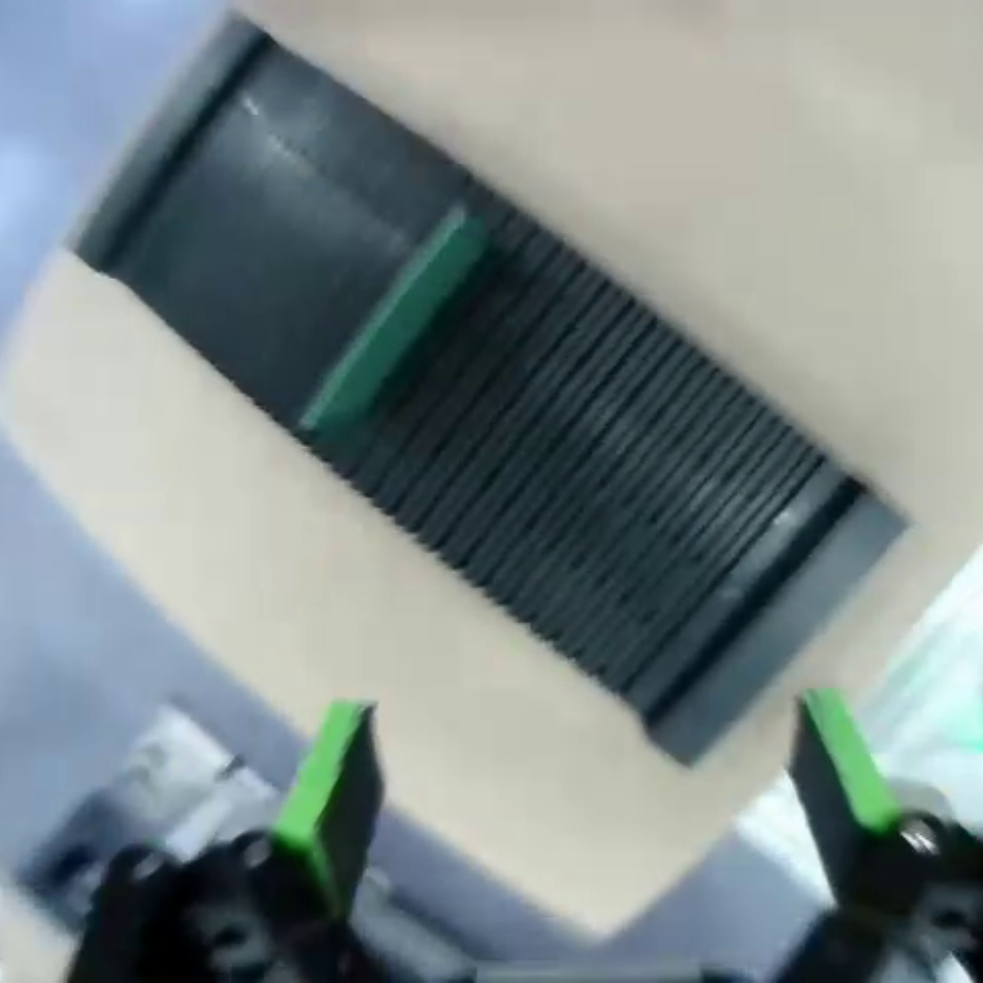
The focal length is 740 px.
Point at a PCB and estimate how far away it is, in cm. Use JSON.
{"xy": [392, 330], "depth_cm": 33.9}
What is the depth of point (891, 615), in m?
0.400
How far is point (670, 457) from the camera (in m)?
0.375
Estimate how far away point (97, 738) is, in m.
1.211
